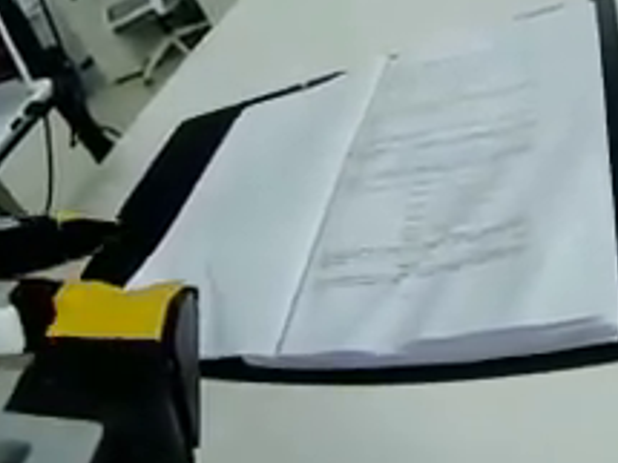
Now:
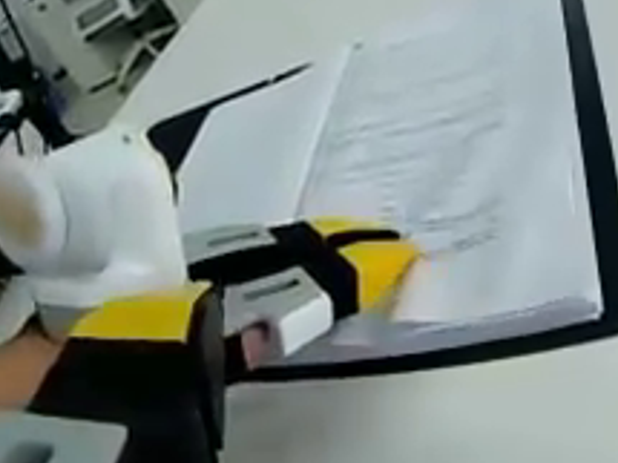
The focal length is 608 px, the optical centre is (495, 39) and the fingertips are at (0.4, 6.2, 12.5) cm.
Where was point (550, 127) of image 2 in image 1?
[581, 147]
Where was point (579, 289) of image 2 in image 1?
[601, 310]
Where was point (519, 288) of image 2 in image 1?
[541, 305]
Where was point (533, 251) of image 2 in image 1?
[557, 270]
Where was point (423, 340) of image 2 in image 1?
[443, 352]
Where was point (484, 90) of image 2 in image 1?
[517, 107]
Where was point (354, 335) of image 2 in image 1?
[374, 342]
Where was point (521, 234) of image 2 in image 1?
[546, 252]
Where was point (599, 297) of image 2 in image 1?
out of view
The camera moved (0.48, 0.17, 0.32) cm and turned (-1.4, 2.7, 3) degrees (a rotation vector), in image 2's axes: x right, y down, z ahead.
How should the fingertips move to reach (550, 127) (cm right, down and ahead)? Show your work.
Same point in image 1: (581, 147)
Lens distortion: small
With the camera's turn undone = (581, 147) rotated by (1.4, -2.7, -3) degrees = (557, 127)
Disparity in x = 557 − 550 = 7 px, too small to triangulate
Depth by eye ≈ 33.7 cm
Right of the camera = (x − centre x) × depth ÷ focal length = (550 − 495) × 33.7 ÷ 608 = 3.0 cm
Down from the camera = (y − centre y) × depth ÷ focal length = (127 − 39) × 33.7 ÷ 608 = 4.9 cm
From the fingertips = (right, down, depth) − fingertips = (3.0, 4.9, 33.7) − (0.4, 6.2, 12.5) = (2.6, -1.3, 21.2) cm
Between the fingers? no
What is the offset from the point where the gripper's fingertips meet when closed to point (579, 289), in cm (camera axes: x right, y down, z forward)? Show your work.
Same point in image 1: (601, 310)
Lens distortion: too large to triangulate
Depth by eye ≈ 24.1 cm
Right of the camera ≈ 3.6 cm
Down from the camera ≈ 10.6 cm
From the fingertips = (right, down, depth) − fingertips = (3.6, 10.6, 24.1) − (0.4, 6.2, 12.5) = (3.2, 4.4, 11.6) cm
Between the fingers? no
